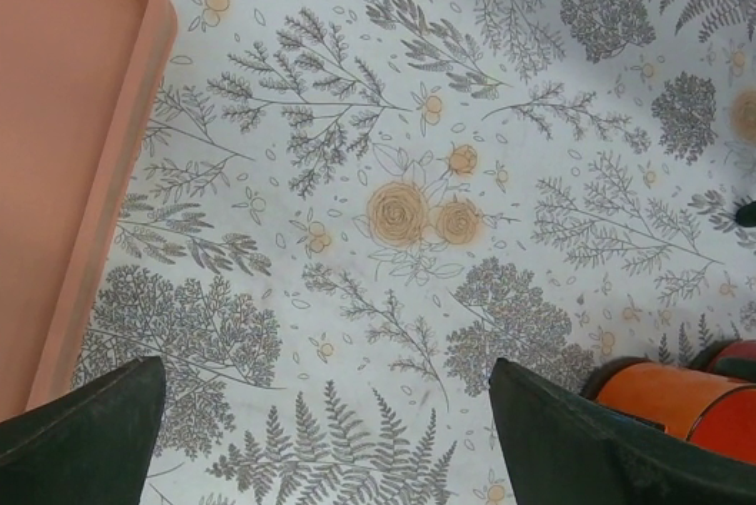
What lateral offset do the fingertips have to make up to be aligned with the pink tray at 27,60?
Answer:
Left by 150 mm.
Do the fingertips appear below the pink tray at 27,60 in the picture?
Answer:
Yes.
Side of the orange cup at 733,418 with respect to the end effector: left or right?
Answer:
Right.
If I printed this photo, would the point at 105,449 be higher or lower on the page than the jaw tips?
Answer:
Lower.
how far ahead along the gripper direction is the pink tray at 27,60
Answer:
Around 183 mm.
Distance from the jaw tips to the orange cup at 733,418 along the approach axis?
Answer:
Around 87 mm.
